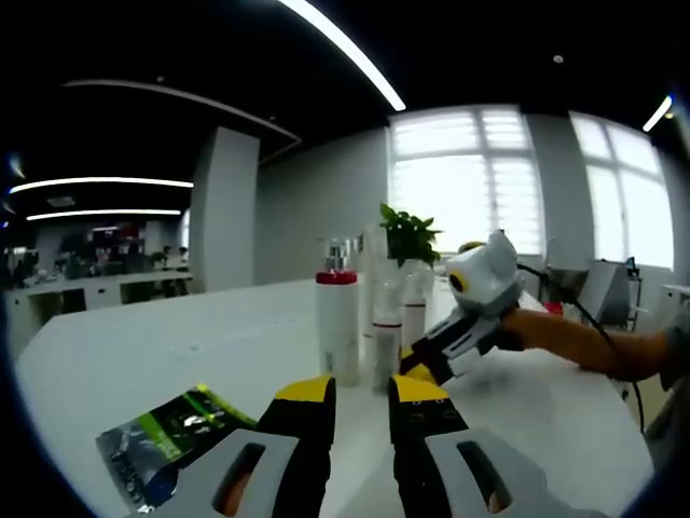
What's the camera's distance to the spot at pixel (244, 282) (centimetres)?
260.6cm
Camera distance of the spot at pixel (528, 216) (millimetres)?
1755mm
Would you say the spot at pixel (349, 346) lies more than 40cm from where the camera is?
no
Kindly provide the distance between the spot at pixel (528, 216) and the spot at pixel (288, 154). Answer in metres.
3.499m
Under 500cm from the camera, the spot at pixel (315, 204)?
yes
